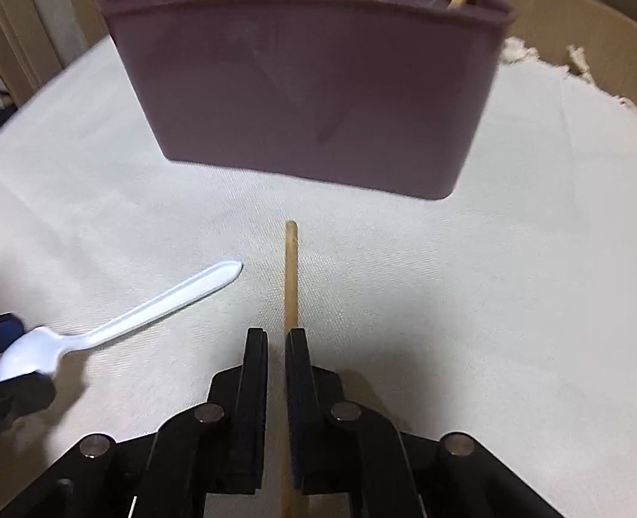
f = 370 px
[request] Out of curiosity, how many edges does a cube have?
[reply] A cube has 12 edges.
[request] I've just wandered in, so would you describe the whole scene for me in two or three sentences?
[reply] A white cloth covers the surface, and a thin wooden stick lies on it between the black fingers of a gripper. A white plastic spoon rests to the left, near another dark object at the edge of the view. A dark purple container stands at the back, with brown cardboard-like material visible behind the cloth.
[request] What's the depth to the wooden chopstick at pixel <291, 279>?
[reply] 7 in.
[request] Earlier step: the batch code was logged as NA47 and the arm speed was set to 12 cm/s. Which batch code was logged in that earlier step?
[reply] NA47
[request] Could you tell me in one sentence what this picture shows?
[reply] A black two-fingered gripper is positioned around a thin wooden stick on a white cloth, with a white plastic spoon to the left and a dark purple container behind.
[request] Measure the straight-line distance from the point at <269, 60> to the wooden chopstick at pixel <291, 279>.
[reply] 4 in.
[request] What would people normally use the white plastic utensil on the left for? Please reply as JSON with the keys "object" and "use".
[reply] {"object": "spoon", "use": "scooping, stirring or eating food"}
